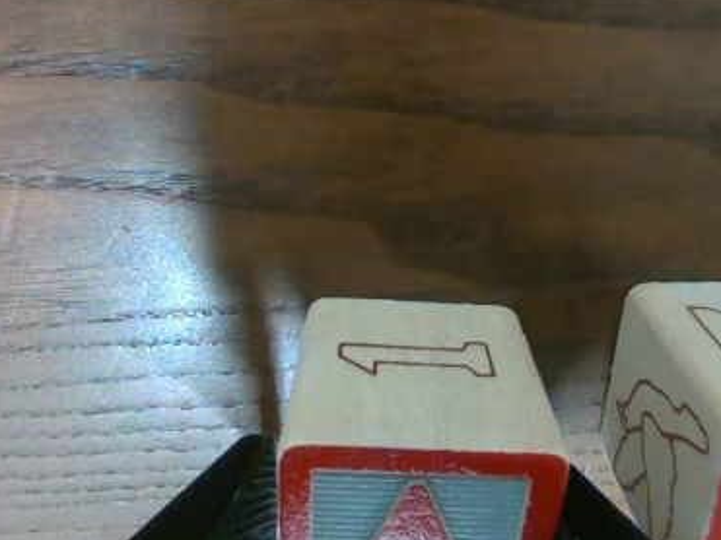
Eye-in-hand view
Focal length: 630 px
On the wrist camera, does the arm need to shift up or down to be pointed dead at the block at [424, 457]?
Up
What's the depth to the block at [424, 457]?
6.6 cm
